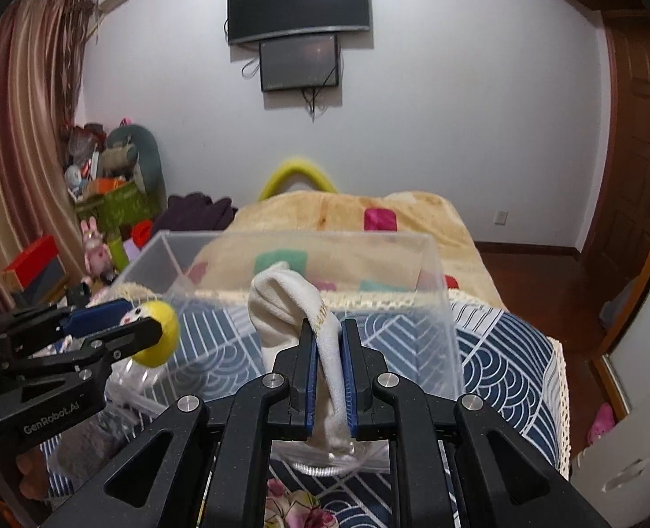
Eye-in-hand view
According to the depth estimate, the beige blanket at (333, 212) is 69.2 cm from the camera.
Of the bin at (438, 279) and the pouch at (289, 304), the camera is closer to the pouch.
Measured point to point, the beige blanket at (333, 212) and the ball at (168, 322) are 57.5 cm apart.
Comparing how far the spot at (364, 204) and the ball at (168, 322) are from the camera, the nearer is the ball at (168, 322).
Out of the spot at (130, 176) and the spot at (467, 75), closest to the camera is the spot at (467, 75).
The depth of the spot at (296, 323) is 12.1 cm.
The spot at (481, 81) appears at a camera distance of 103.6 cm.
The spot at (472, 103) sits 111.9 cm from the camera.
